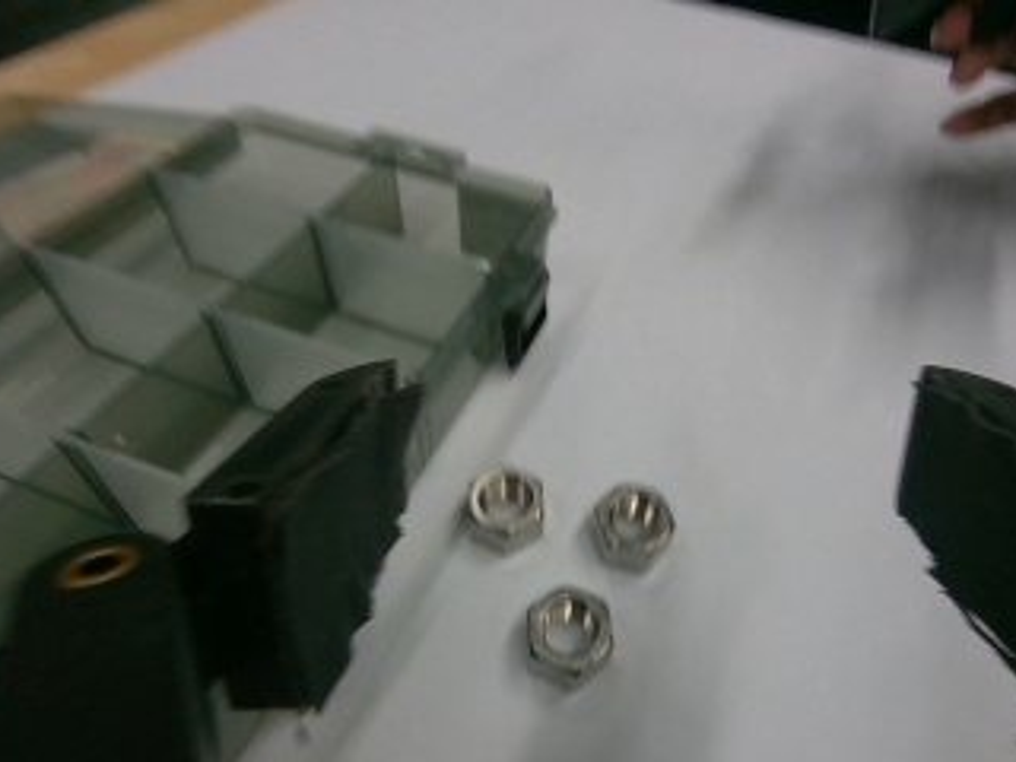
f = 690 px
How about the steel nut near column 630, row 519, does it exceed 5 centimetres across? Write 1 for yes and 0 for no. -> 0
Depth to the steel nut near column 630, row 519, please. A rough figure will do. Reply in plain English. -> 20 centimetres, roughly.
